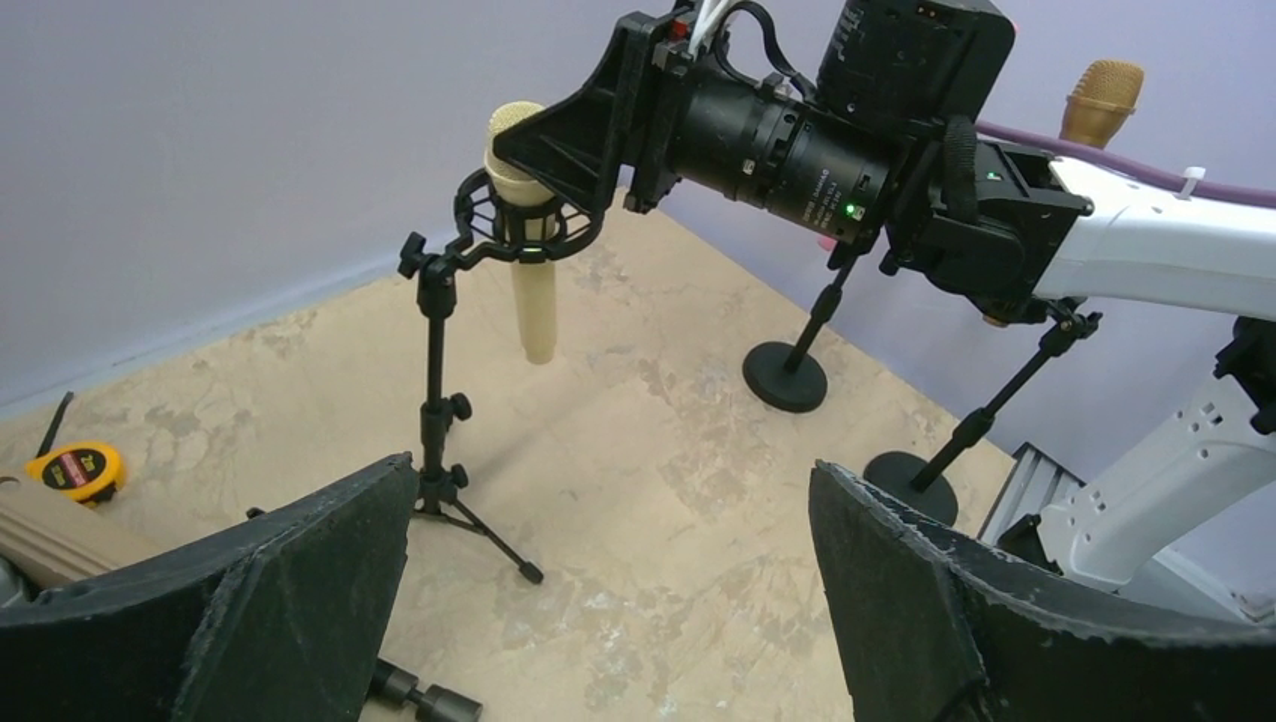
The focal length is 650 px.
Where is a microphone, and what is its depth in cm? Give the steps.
Position in the image: (1109, 86)
Endpoints: (1072, 95), (1133, 111)
Apparent size = sqrt((1133 - 1072)**2 + (111 - 95)**2) = 63 px
Physical size ~ 4.7 cm
Depth = focal length * physical size / apparent size = 650 * 4.7 / 63 = 48.5 cm
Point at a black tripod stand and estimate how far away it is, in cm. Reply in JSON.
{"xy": [902, 473], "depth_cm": 74.0}
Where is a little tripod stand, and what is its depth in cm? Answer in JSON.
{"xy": [507, 247], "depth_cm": 40.2}
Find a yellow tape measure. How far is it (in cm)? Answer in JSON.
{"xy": [77, 470], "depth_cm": 51.3}
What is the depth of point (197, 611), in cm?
7.3
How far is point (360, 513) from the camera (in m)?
0.116
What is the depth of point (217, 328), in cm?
66.6
